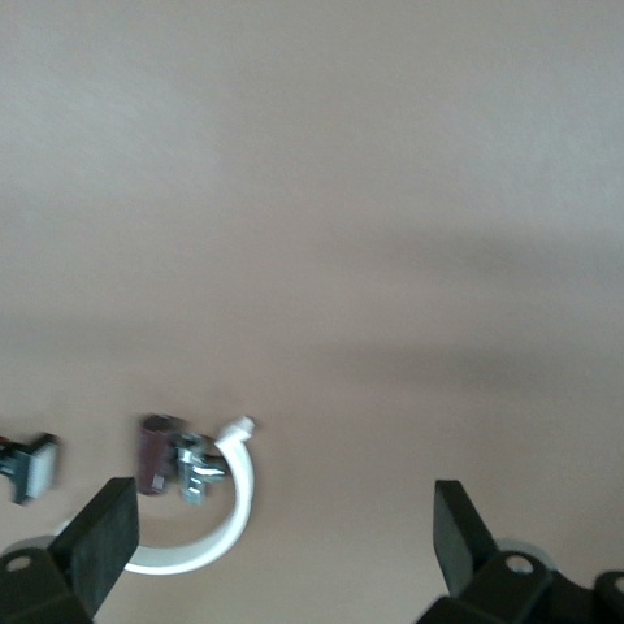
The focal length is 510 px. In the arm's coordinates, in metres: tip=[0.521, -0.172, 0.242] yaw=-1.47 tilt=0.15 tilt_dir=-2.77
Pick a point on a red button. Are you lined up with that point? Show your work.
Red button: pixel (159, 454)
Going straight down, the gripper lands at: (291, 324)
Error right in the picture ≈ -0.108 m
Error up in the picture ≈ -0.098 m
Picture right, in the arm's axes = (cos(yaw), sin(yaw)) = (cos(-1.47), sin(-1.47)) = (0.101, -0.995)
Picture up, in the arm's axes = (-sin(yaw), cos(yaw)) = (0.995, 0.101)
Move = error right × picture right + error up × picture up = -0.108 × (0.101, -0.995) + (-0.098) × (0.995, 0.101) = (-0.108, 0.098) m
Target = tip + move = (0.521, -0.172) + (-0.108, 0.098) = (0.413, -0.074) m
Distance to move = √((-0.108)² + 0.098²) = 0.146 m
Lined up (within 0.02 m)? 0.146 ≥ 0.02, so no
